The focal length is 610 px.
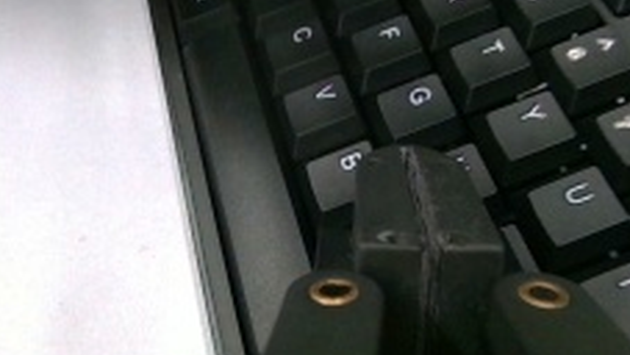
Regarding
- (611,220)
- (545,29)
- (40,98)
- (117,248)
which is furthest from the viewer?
(40,98)

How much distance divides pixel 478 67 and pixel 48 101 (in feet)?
0.403

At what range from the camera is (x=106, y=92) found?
0.174 m

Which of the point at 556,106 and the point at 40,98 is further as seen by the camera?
the point at 40,98

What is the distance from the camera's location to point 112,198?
157 mm

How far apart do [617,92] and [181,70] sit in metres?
0.103

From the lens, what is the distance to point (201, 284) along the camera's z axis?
0.141m

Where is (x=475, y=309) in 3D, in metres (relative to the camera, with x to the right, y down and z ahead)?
(0.019, 0.016, 0.072)

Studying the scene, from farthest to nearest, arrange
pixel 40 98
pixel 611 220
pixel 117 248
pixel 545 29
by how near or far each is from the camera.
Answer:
pixel 40 98
pixel 117 248
pixel 545 29
pixel 611 220

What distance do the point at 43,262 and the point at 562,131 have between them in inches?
4.92

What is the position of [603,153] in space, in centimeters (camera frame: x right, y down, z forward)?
(5.7, -0.5, 11.6)

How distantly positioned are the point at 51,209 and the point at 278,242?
7.1cm

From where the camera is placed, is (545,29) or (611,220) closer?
(611,220)

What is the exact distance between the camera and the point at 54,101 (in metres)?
0.177

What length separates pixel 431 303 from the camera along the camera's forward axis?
72 mm

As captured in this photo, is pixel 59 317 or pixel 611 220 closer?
pixel 611 220

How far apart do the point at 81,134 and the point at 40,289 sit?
4.4 centimetres

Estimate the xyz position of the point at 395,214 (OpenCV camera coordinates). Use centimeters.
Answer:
(1.0, 0.5, 7.7)

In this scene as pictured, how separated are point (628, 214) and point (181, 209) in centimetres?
10.0

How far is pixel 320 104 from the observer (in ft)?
0.443

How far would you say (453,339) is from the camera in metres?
0.074

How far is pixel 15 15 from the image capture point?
198 mm

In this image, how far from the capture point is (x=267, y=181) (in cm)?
13.0
